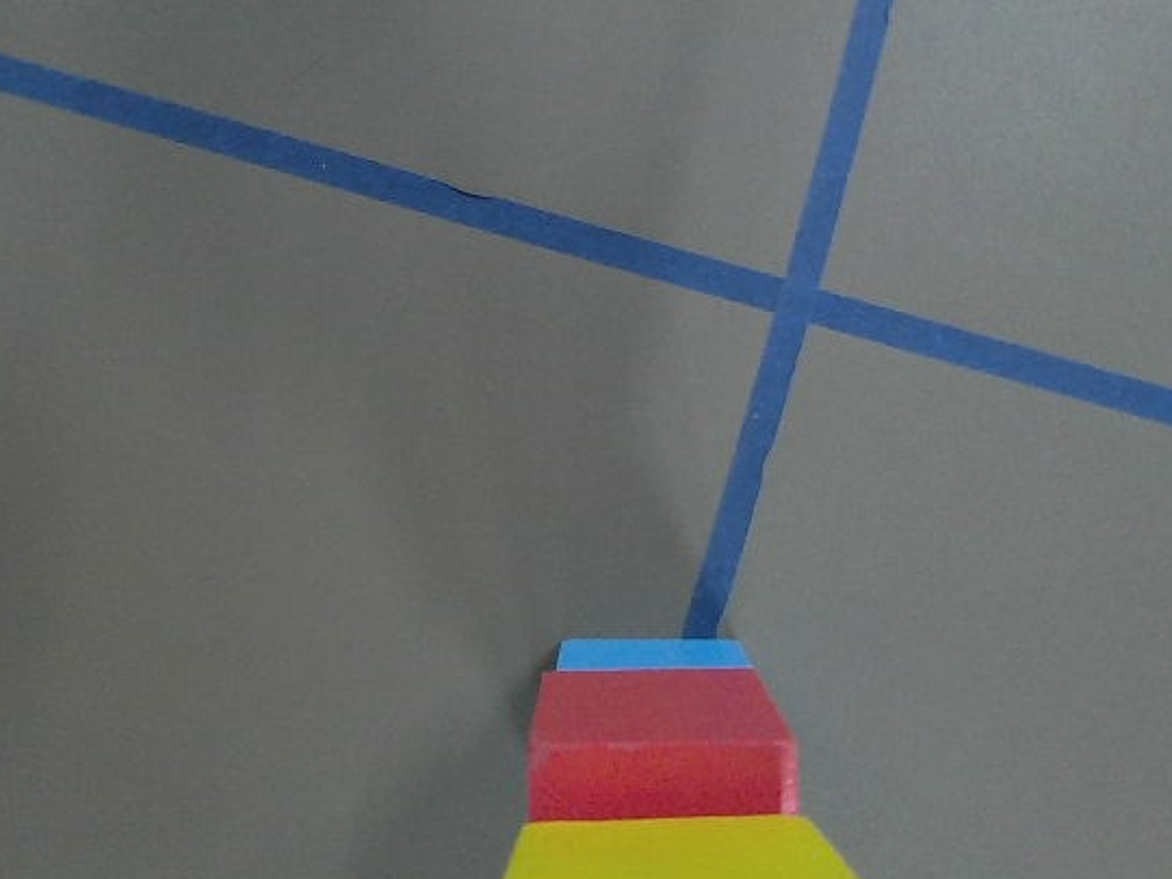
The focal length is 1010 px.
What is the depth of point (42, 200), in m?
0.274
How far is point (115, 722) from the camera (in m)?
0.279
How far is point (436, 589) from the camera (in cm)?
27.9
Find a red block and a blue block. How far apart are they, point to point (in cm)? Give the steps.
Red block: pixel (674, 741), depth ~ 19.8 cm
Blue block: pixel (583, 654), depth ~ 26.8 cm
Gap in the image plane ~ 1.9 cm
Depth gap = 26.8 - 19.8 = 7.0 cm
Straight-line distance = sqrt(gap in the image plane**2 + depth gap**2) = sqrt(1.9**2 + 7.0**2) = 7.3 cm
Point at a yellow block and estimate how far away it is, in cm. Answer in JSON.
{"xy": [698, 875], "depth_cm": 16.2}
